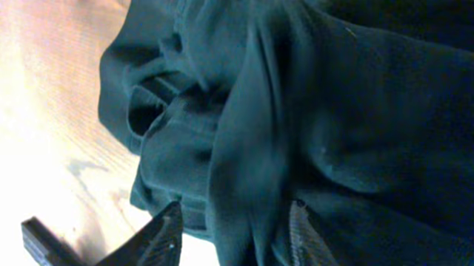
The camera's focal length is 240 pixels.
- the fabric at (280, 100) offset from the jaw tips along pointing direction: 0.055 meters
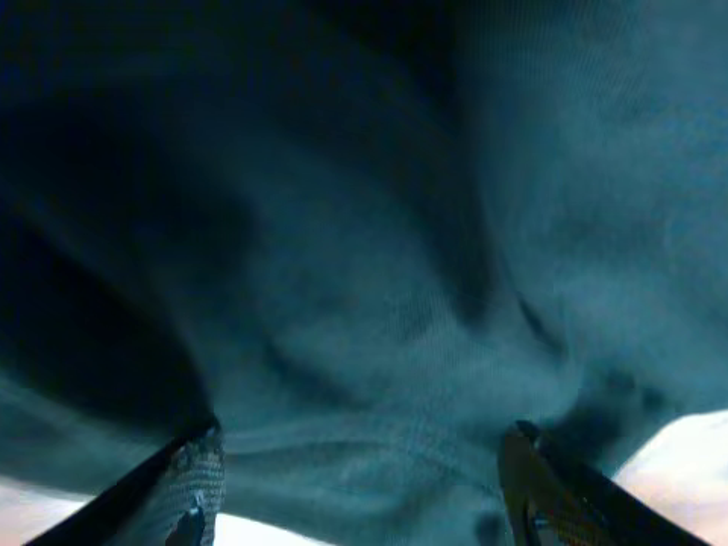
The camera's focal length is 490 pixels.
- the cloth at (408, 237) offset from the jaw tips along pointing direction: 0.045 meters
